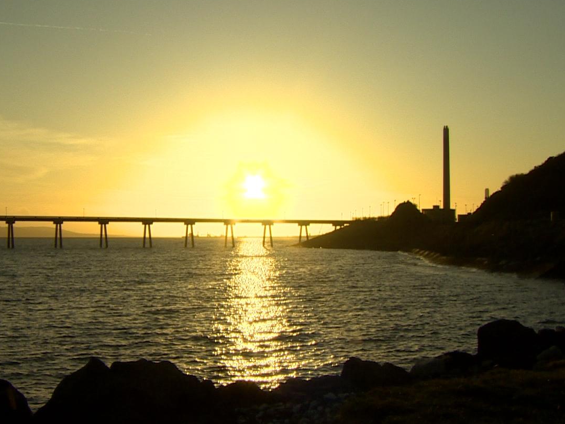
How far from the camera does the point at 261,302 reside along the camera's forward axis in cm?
5054

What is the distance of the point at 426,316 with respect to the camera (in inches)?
1468

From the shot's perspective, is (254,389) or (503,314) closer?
(254,389)

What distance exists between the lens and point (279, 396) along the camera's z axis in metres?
16.2

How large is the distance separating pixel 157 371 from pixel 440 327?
21018 mm

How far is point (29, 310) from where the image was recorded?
44.1m

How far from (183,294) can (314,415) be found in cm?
4417

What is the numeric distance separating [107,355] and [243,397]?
13208mm

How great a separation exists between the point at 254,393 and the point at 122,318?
25.4 metres

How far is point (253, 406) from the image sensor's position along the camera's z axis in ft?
50.4

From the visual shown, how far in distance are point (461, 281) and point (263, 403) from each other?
48955 millimetres

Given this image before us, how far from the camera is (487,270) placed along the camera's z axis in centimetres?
7623

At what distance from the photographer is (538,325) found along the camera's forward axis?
3260 centimetres

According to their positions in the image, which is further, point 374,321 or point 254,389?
point 374,321

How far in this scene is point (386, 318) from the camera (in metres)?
37.2

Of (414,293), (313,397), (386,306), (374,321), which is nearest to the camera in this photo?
(313,397)

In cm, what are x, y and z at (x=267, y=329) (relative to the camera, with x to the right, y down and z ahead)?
(-82, 634, 3523)

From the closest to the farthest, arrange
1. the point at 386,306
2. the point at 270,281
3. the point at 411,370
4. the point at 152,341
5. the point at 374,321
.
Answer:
the point at 411,370
the point at 152,341
the point at 374,321
the point at 386,306
the point at 270,281

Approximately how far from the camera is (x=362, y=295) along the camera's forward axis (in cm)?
5213

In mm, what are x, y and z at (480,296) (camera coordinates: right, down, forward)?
(14046, 6024, 47296)

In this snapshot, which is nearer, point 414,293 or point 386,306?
point 386,306

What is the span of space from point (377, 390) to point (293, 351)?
13.1 metres

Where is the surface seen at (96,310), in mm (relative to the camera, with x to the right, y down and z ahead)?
(-12649, 6676, 43856)
